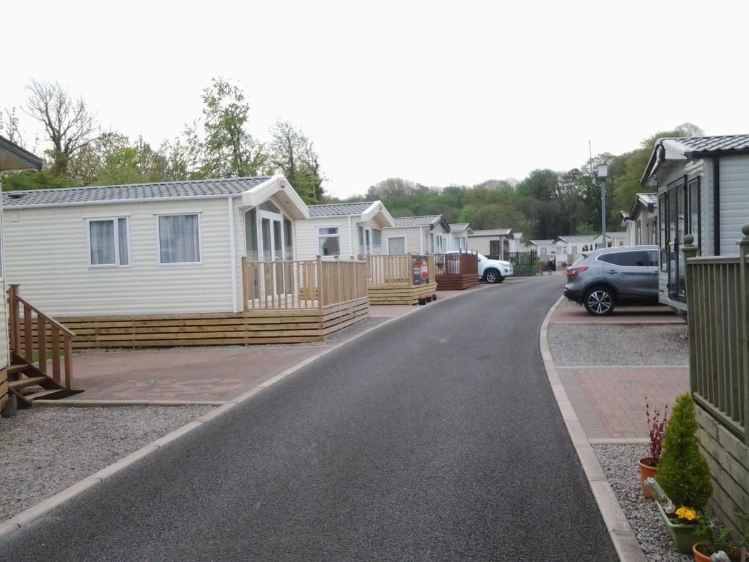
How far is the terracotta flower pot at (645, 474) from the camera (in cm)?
527.3
